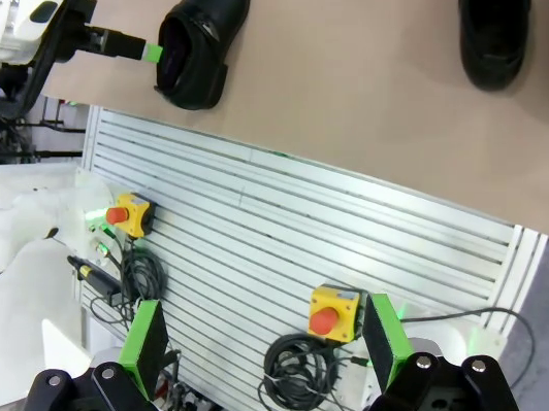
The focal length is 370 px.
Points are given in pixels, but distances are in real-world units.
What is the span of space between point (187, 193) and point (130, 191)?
0.182 metres

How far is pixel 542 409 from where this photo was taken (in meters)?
1.088

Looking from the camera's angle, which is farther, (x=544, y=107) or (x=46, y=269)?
(x=46, y=269)

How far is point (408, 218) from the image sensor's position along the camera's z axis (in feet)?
1.872

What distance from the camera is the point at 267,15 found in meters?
0.495

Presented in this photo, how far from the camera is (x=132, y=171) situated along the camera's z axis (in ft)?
2.775

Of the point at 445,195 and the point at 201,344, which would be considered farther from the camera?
the point at 201,344

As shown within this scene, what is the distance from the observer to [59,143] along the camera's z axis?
226.9cm

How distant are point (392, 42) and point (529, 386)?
144.7cm

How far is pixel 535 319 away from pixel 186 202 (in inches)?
50.25

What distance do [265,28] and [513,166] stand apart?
37.8cm

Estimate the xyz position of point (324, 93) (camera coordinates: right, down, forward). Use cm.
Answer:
(6.6, -14.6, 47.2)

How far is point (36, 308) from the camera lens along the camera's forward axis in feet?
5.963

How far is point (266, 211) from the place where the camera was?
2.259 feet

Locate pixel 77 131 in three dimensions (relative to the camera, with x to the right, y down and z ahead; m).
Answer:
(-1.187, -0.448, 2.030)

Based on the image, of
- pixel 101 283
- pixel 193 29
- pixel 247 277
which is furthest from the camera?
pixel 101 283

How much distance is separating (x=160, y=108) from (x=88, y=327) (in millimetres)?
1983

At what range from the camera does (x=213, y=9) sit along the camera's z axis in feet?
1.543

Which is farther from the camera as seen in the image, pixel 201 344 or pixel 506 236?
pixel 201 344

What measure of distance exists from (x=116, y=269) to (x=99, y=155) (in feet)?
0.987

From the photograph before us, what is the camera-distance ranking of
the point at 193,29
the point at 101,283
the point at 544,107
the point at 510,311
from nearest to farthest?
1. the point at 544,107
2. the point at 193,29
3. the point at 510,311
4. the point at 101,283

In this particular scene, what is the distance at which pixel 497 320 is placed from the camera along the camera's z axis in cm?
51.1

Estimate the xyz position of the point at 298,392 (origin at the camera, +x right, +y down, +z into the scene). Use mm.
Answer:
(49, 358, 656)
